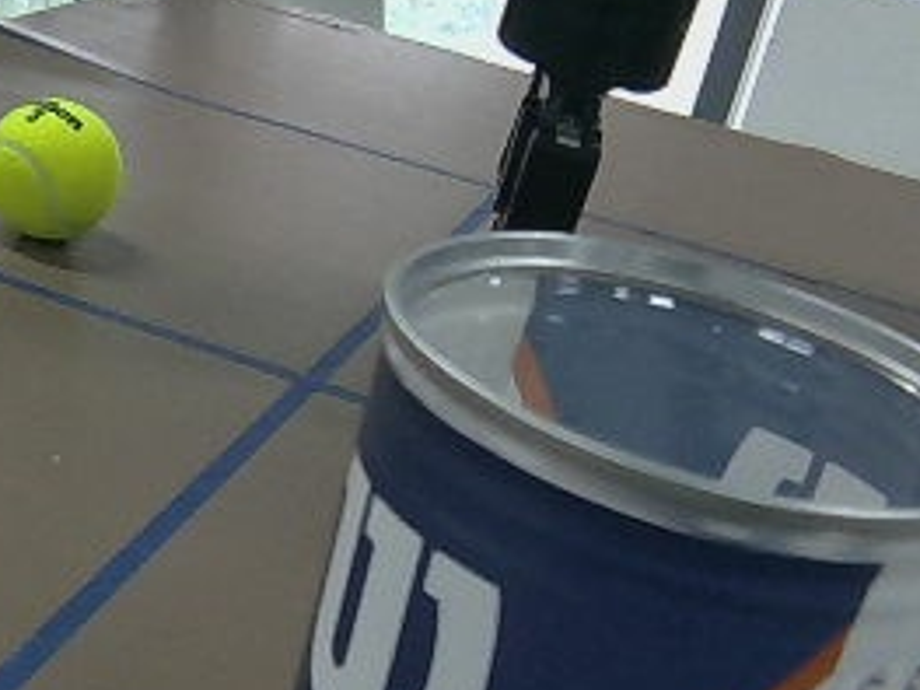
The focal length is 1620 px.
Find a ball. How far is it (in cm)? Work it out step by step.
Location: (54, 162)
Opposite edges: (52, 99), (52, 239)
Size in the image = 239 - 99 = 140 px
Real size ≈ 6.6 cm
Distance = focal length * real size / size in the image = 1620 * 6.6 / 140 = 76.4 cm
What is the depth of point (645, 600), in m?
0.166
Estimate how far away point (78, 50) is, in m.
1.148
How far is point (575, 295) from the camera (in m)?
0.216
